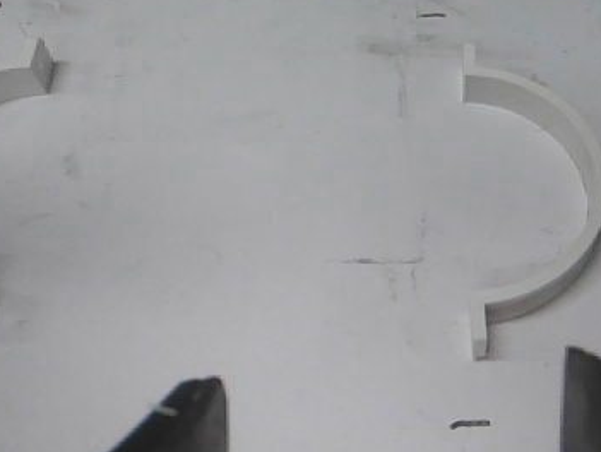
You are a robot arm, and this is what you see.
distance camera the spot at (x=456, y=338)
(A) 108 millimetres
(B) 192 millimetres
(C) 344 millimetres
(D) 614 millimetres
(C)

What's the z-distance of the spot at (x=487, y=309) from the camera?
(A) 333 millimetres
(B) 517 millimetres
(A)

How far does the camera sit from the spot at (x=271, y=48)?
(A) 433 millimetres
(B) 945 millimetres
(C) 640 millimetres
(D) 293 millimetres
(A)

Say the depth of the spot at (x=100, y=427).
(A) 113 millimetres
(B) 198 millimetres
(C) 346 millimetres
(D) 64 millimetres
(C)

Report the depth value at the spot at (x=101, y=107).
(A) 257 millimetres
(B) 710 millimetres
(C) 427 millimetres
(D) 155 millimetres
(C)

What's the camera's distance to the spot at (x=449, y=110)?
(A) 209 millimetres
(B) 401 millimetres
(B)

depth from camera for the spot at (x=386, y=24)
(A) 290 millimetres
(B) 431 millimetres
(B)

